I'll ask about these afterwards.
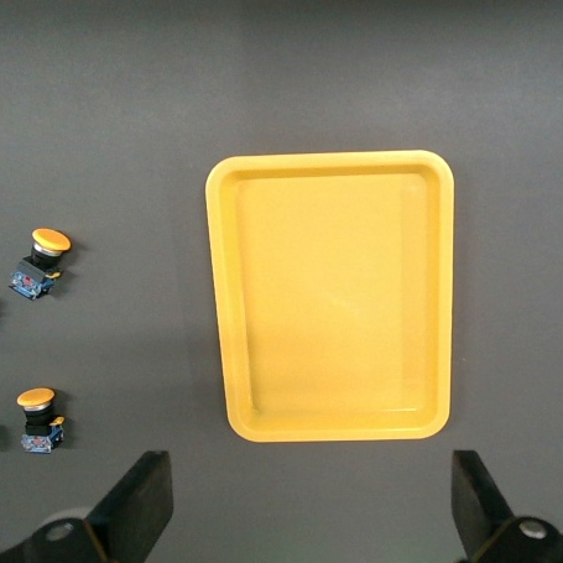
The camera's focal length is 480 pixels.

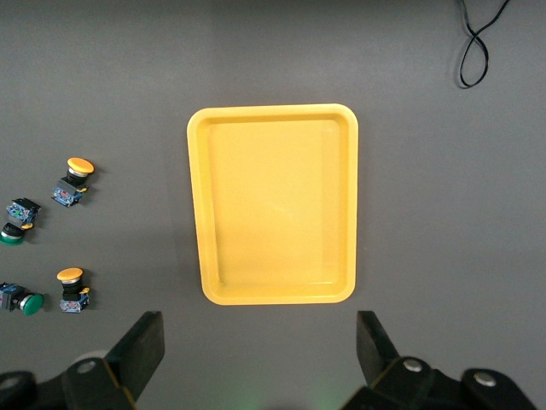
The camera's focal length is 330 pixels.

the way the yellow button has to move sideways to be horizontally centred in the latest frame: right.
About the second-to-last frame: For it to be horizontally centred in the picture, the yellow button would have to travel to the right.
